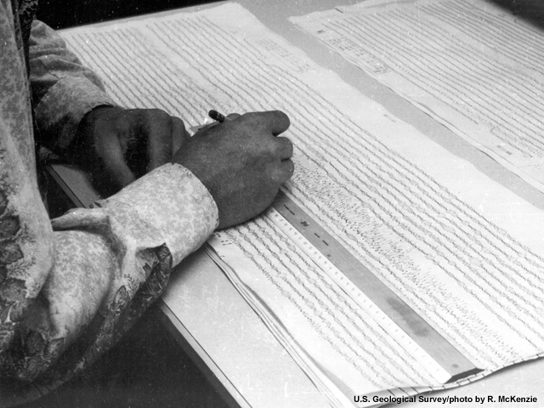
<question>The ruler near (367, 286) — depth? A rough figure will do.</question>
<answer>0.99 m</answer>
